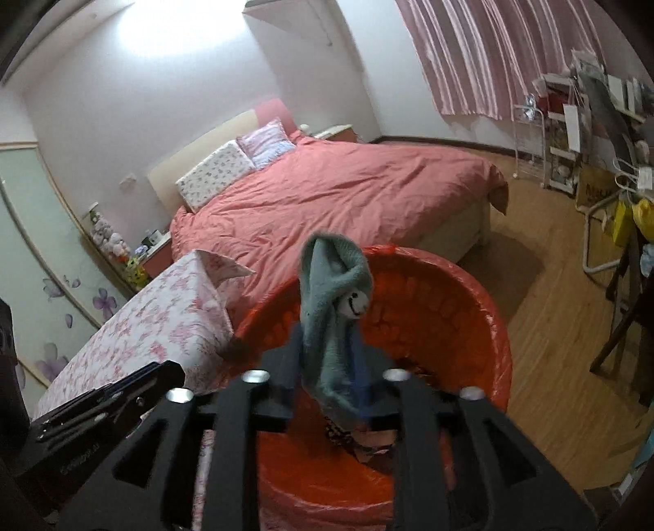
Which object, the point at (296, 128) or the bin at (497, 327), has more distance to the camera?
Of the two, the point at (296, 128) and the bin at (497, 327), the farther is the point at (296, 128).

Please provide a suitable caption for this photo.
A black gripper holds a fuzzy teal garment above a red bin in a bedroom.

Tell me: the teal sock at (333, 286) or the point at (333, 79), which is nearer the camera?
Looking at the teal sock at (333, 286) and the point at (333, 79), what sits nearer the lens is the teal sock at (333, 286).

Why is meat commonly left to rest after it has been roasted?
Resting allows the juices to redistribute and thicken slightly, so that less liquid is lost when the meat is carved.

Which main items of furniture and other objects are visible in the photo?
The photo shows a bed with pillows, a bedside table, striped curtains, a wardrobe with a floral design, a cluttered shelf, a red bin and a fuzzy teal item of fabric.

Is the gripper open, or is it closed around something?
The gripper appears to be closed around a soft, fuzzy piece of fabric.

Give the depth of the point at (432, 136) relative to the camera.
In this image, the depth of the point at (432, 136) is roughly 7.6 feet.

